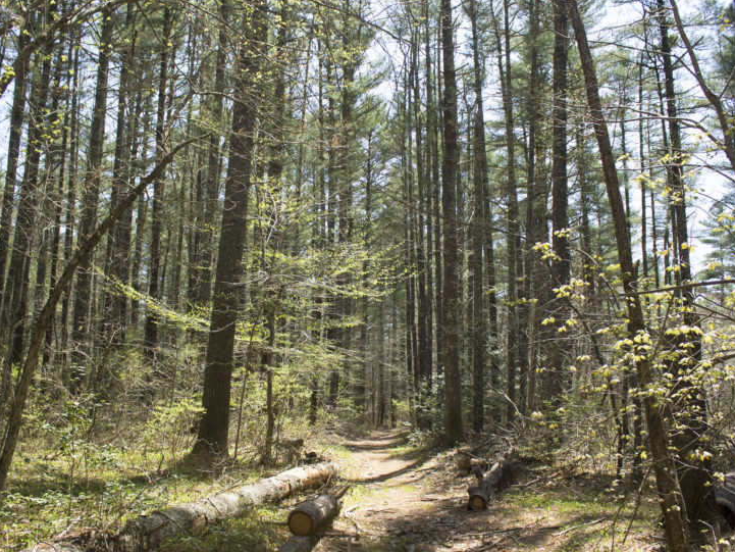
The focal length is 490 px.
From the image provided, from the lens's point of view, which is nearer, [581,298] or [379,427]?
[581,298]

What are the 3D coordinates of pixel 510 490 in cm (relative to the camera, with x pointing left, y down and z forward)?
(-236, 355, 824)

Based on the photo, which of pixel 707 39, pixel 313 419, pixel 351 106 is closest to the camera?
pixel 707 39

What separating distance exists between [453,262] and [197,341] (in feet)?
20.8

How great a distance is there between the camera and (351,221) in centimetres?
1737

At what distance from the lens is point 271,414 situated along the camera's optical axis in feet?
28.6

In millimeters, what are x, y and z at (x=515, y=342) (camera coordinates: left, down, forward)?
(-4317, 1934, 14447)

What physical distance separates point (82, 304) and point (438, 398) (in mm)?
10749

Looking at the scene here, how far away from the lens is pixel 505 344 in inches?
651

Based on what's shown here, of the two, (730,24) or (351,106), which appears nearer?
(730,24)

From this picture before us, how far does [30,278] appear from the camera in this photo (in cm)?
1279

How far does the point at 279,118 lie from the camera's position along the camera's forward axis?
671 centimetres

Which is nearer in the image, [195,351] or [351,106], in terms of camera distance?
[195,351]

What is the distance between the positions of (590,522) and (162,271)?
68.9 feet

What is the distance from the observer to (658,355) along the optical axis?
12.4 ft

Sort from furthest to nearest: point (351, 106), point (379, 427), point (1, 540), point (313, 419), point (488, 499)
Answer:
1. point (379, 427)
2. point (351, 106)
3. point (313, 419)
4. point (488, 499)
5. point (1, 540)

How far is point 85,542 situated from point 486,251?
1483cm

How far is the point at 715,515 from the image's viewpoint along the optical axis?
17.5 feet

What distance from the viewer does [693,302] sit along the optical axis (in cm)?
399

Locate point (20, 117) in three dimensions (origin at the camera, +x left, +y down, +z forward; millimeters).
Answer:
(6989, -3186, 9634)

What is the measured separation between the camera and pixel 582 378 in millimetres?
5528

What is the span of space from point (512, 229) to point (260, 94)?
10.3 m

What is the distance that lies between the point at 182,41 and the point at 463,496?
8.30 m
